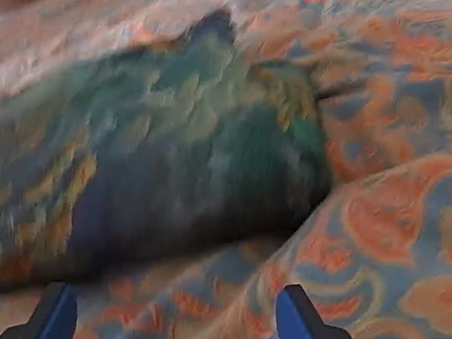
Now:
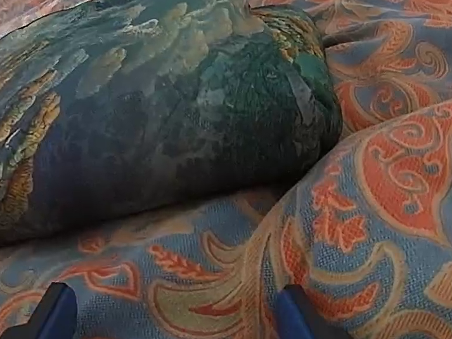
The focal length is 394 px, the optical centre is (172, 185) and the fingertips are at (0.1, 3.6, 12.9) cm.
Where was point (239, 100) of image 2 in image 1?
[243, 162]
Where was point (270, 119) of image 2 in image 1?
[268, 178]
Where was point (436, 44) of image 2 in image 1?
[417, 97]
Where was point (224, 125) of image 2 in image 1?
[230, 183]
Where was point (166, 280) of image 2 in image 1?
[182, 317]
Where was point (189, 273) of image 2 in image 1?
[201, 310]
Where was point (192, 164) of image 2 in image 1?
[205, 216]
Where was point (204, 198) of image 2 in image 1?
[214, 245]
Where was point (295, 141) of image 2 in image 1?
[288, 195]
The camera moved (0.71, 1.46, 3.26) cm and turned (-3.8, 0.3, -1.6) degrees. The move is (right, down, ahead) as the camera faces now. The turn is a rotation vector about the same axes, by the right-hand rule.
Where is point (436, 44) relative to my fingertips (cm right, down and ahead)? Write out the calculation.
In image 1: (417, 97)
Lens distortion: too large to triangulate
Depth ≈ 18.2 cm
Right of the camera ≈ 15.5 cm
Down from the camera ≈ -8.3 cm
From the fingertips = (right, down, depth) − fingertips = (15.5, -8.3, 18.2) − (0.1, 3.6, 12.9) = (15.4, -11.9, 5.3) cm
Between the fingers? no
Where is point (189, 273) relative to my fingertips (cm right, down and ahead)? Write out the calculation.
In image 1: (201, 310)
Lens distortion: small
Corrected for the turn = (201, 310) rotated by (3.8, -0.3, 1.6) degrees = (195, 282)
Disparity in y = 282 − 273 = 9 px, too small to triangulate
Depth ≈ 14.0 cm
Right of the camera = (x − centre x) × depth ÷ focal length = (189 − 172) × 14.0 ÷ 394 = 0.6 cm
Down from the camera = (y − centre y) × depth ÷ focal length = (273 − 185) × 14.0 ÷ 394 = 3.1 cm
From the fingertips = (right, down, depth) − fingertips = (0.6, 3.1, 14.0) − (0.1, 3.6, 12.9) = (0.5, -0.5, 1.1) cm
Between the fingers? maybe
